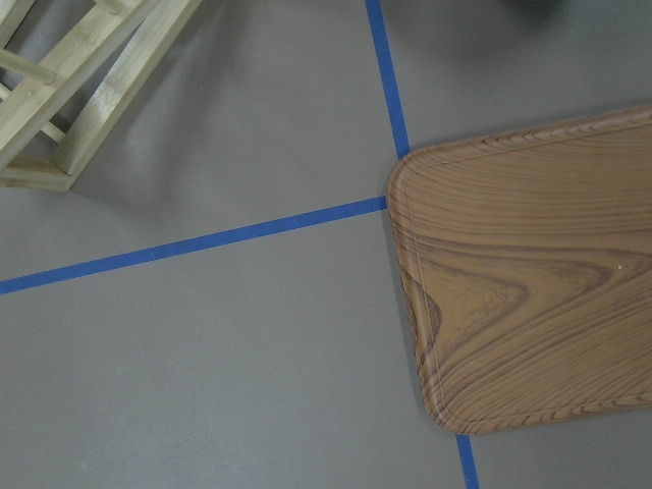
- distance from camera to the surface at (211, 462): 376 mm.
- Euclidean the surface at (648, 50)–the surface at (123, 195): 396 mm.
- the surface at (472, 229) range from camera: 339 mm.
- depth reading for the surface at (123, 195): 362 mm.
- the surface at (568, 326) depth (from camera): 341 mm.
